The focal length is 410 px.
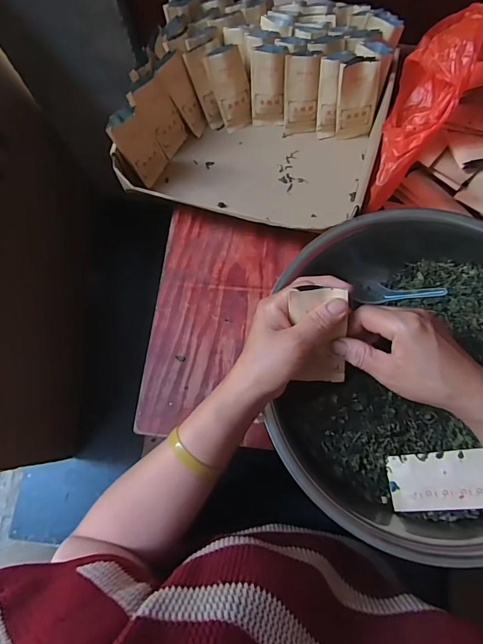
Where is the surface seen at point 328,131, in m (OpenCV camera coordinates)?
(0.126, -0.277, 0.571)

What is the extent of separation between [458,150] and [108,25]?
22.64 inches

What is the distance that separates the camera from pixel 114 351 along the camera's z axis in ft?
3.630

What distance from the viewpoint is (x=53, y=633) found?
26.2 cm

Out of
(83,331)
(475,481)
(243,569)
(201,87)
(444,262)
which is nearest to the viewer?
(243,569)

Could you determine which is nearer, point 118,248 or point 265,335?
point 265,335

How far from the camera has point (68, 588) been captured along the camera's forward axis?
0.306m

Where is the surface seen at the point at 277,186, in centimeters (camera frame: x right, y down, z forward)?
(5.1, -19.4, 56.9)

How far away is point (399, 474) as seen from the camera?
42.7 cm

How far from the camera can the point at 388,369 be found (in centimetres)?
35.1

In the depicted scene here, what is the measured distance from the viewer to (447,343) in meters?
0.342

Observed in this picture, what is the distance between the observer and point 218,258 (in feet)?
1.803

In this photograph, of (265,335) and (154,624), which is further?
(265,335)

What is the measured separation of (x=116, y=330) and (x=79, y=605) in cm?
88.1

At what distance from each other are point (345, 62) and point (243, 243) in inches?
10.25

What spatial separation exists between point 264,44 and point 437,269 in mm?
363

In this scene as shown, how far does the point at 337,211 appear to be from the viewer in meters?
0.545

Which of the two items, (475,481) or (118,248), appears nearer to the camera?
(475,481)

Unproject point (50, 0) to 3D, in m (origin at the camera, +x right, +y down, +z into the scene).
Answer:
(-0.304, -0.513, 0.623)

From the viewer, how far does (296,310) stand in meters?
0.359

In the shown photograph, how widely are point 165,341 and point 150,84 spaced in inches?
12.86

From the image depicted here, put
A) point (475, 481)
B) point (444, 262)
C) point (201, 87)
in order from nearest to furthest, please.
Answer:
point (475, 481), point (444, 262), point (201, 87)
